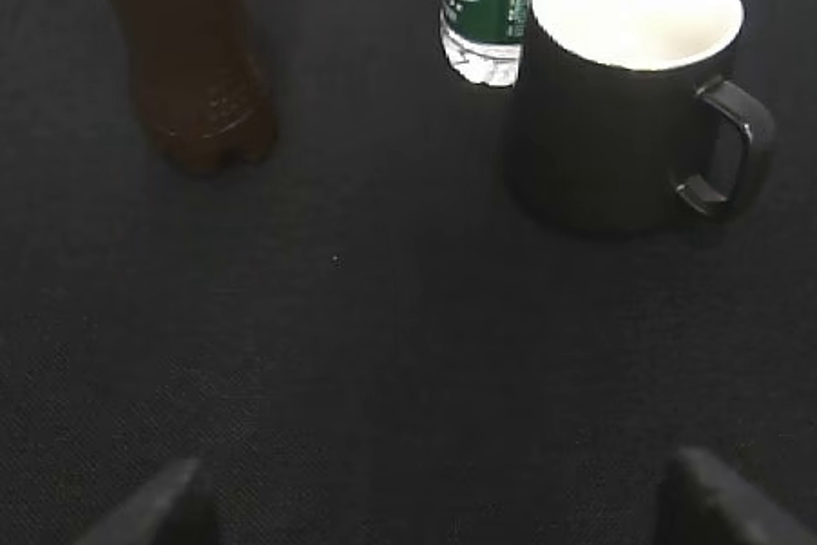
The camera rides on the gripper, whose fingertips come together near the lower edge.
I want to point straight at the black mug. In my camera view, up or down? Up.
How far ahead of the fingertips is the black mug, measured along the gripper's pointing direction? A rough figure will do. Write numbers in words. Twenty-four centimetres.
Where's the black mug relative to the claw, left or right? Right.
